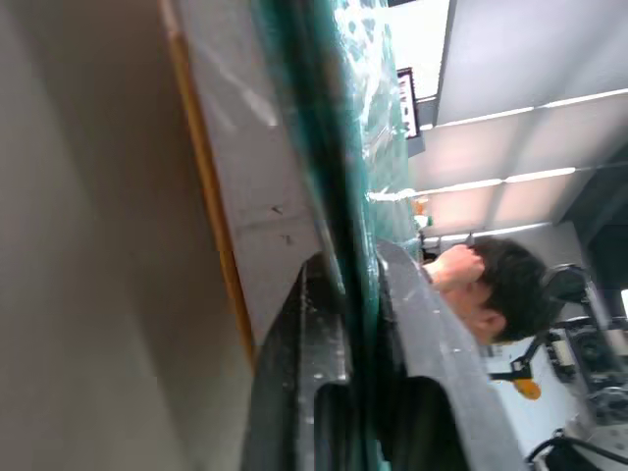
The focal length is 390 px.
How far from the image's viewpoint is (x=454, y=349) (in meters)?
0.062

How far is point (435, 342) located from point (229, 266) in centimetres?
5.4

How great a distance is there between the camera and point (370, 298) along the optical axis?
73mm

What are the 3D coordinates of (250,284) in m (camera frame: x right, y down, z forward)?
(-0.016, 0.012, 0.096)

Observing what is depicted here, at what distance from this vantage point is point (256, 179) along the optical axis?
0.280 feet

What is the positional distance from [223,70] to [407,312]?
5.8cm

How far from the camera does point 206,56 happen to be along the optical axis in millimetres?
76

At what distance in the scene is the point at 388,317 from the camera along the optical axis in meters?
0.066

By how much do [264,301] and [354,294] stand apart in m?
0.031

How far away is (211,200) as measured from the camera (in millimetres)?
93

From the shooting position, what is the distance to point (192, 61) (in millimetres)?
78

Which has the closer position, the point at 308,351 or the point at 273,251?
the point at 308,351

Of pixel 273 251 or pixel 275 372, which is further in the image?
pixel 273 251

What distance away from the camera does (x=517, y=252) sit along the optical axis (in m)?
0.789

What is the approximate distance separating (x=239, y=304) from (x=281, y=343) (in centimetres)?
3.8

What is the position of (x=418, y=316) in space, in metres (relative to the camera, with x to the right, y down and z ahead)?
(0.018, 0.013, 0.066)

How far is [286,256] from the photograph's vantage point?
0.291 feet

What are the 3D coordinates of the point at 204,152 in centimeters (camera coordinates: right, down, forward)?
(-2.5, -2.0, 8.9)

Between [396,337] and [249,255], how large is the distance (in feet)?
0.142
